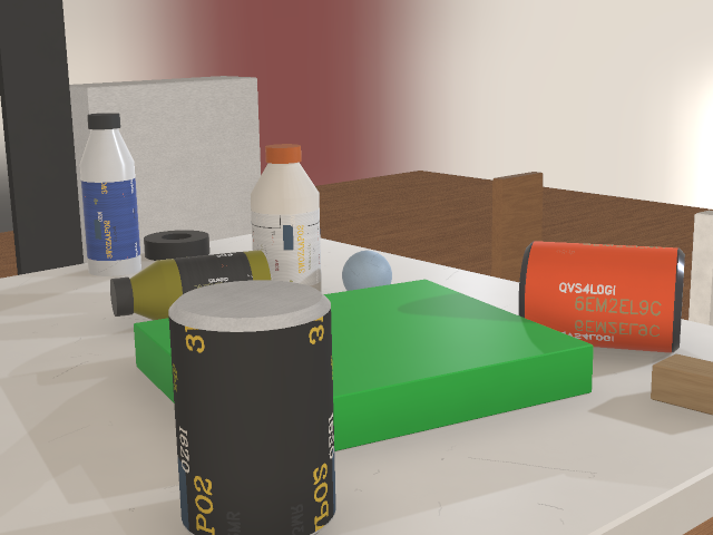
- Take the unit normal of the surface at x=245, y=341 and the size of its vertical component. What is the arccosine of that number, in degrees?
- roughly 90 deg
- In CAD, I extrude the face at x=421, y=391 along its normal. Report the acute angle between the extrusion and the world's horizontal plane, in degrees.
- roughly 0 deg
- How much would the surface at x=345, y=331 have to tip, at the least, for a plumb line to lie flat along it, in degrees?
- roughly 90 deg
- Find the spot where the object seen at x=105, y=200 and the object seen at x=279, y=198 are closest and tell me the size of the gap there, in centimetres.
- roughly 16cm
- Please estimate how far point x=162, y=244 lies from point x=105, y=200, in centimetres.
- roughly 9cm
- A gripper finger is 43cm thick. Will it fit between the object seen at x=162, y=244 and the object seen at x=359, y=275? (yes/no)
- no
